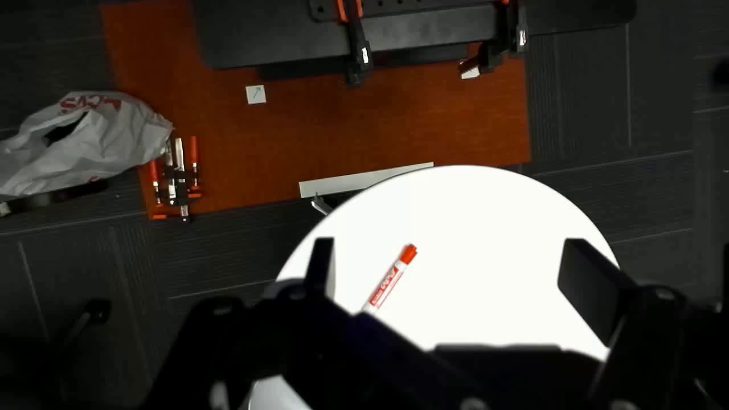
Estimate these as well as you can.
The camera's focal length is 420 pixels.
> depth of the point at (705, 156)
4.8 feet
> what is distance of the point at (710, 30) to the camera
4.6 feet
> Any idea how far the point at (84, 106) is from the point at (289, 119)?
1.6 feet
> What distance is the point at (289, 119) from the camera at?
4.0 feet
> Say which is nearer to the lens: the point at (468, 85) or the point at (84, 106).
the point at (84, 106)
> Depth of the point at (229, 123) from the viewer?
3.9 feet
